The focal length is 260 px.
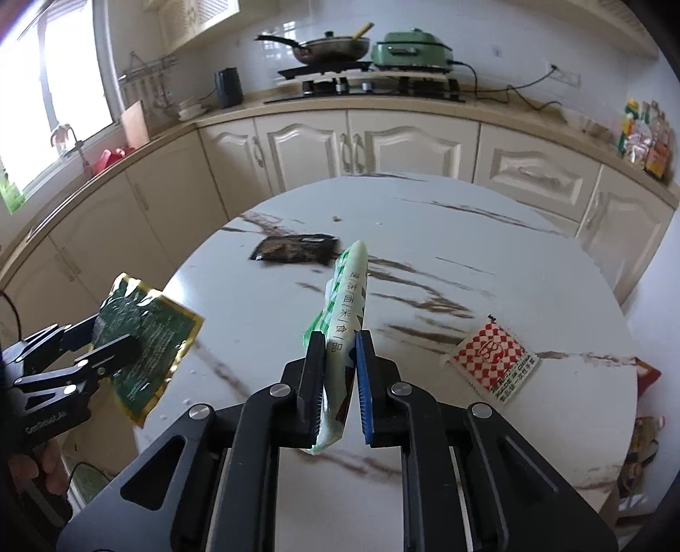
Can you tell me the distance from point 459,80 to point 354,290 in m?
1.029

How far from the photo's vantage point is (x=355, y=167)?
835mm

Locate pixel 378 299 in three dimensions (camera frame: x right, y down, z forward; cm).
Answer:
(3.7, 2.3, 23.6)

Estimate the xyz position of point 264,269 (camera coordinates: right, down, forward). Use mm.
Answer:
(-79, -5, 281)

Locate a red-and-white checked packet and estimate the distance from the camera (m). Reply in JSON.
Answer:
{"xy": [493, 361], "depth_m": 0.172}

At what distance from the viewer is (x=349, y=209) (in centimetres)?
34.5

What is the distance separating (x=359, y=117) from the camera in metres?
0.697

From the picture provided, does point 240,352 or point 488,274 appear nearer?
point 240,352

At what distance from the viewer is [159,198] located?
948mm

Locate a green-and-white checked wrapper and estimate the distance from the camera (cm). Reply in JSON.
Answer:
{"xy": [344, 336], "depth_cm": 11.4}

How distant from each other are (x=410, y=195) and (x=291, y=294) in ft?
0.747

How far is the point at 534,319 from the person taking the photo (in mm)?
193

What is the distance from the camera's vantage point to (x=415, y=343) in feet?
0.653

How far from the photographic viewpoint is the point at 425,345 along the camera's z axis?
196mm

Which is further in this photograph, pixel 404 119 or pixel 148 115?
pixel 148 115

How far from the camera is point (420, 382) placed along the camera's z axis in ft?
0.574

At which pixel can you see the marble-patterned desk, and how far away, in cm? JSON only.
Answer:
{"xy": [446, 238], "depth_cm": 28.6}

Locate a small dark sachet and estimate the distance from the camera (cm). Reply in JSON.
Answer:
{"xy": [296, 249], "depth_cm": 28.8}

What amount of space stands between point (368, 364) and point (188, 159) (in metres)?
1.309

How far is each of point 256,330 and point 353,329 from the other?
136 millimetres

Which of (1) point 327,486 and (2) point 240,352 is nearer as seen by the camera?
(1) point 327,486
